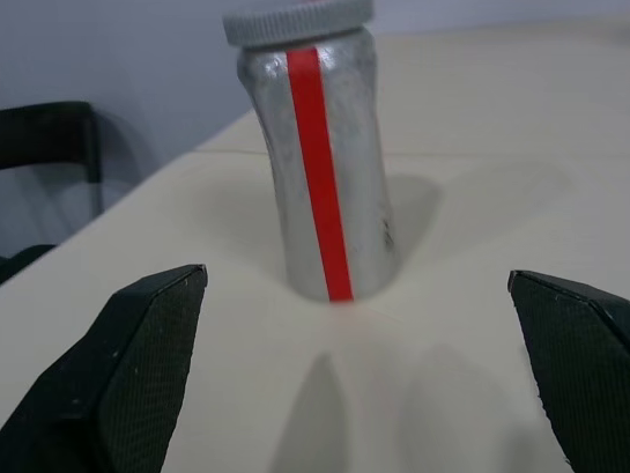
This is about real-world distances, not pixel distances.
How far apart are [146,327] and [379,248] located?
0.152 meters

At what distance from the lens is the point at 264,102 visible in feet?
0.587

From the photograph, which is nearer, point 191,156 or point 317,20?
point 317,20

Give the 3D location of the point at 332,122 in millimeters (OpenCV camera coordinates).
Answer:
(7, -44, 178)

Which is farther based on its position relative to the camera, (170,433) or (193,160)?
(193,160)

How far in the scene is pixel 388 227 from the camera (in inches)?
8.45

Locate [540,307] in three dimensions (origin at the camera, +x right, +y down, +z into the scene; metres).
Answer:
(0.045, 0.014, 0.088)

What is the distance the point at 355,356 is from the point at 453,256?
81 millimetres

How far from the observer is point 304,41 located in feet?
0.539

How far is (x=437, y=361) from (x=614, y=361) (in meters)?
0.103

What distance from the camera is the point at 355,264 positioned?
20.8 centimetres

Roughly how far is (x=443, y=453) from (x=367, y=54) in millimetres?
143

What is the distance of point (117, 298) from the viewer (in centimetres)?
7.6

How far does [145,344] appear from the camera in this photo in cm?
7.0

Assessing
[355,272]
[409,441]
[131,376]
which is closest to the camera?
[131,376]

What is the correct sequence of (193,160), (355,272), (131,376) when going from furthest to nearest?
1. (193,160)
2. (355,272)
3. (131,376)

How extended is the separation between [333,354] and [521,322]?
0.097 metres

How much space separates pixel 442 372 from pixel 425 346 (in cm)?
1.6

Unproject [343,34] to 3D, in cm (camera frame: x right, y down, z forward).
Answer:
(1.1, -7.3, 16.7)

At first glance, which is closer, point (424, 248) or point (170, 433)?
point (170, 433)

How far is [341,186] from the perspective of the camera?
0.630 ft

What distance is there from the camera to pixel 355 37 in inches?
6.69

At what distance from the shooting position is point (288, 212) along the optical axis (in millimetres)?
200
